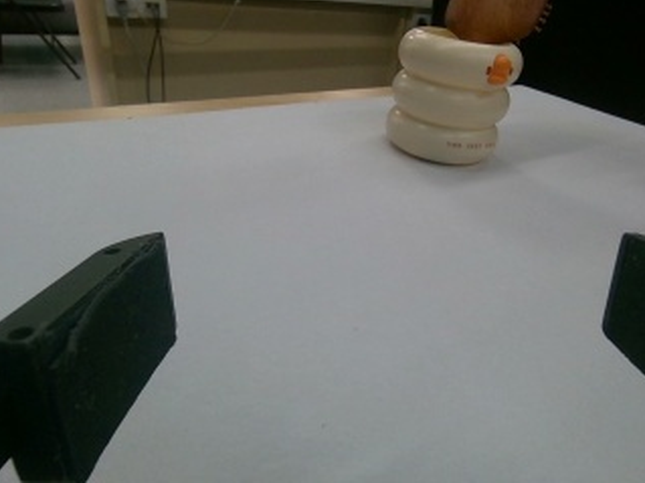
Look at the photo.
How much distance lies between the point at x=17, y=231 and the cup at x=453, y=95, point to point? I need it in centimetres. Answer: 31.2 centimetres.
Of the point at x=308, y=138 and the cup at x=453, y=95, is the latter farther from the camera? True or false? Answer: False.
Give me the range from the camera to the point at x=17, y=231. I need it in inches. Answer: 9.7 inches.
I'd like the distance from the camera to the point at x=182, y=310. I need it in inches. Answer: 8.2 inches.
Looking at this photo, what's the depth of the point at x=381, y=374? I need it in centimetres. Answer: 18.4 centimetres.
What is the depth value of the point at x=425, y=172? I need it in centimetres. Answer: 36.6 centimetres.
